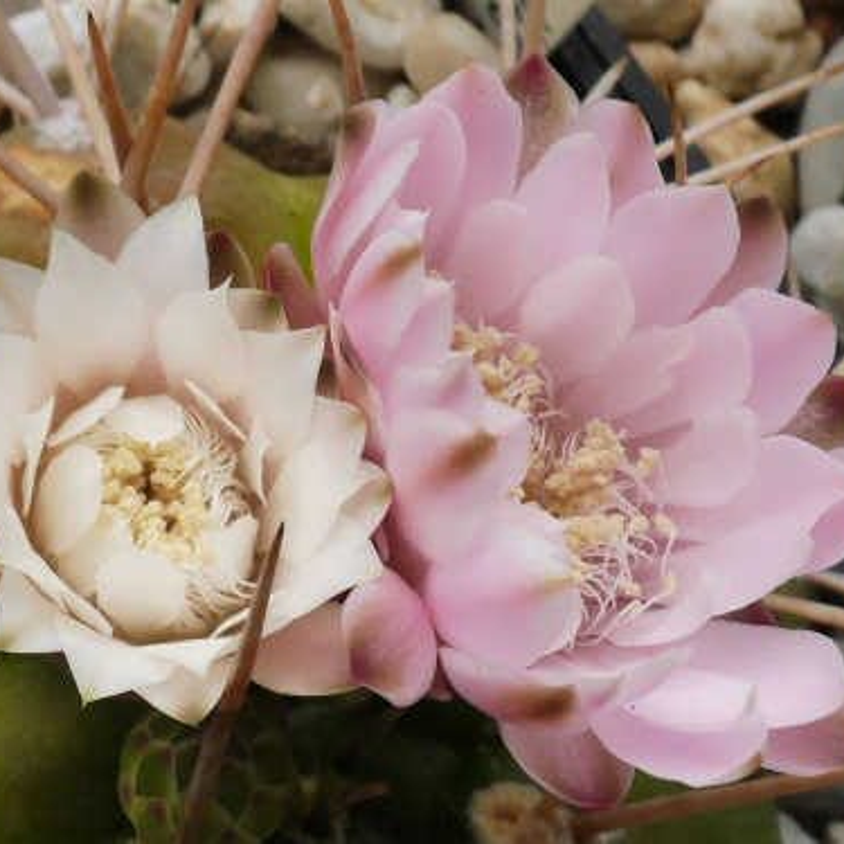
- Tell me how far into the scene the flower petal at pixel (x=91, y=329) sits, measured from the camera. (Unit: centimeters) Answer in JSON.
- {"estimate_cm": 13.6}
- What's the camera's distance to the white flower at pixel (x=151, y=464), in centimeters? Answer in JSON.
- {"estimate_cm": 13.7}
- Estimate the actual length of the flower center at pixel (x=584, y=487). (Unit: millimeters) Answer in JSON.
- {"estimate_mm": 23}
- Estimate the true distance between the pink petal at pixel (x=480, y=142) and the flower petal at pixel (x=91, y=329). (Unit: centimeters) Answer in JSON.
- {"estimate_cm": 3.0}
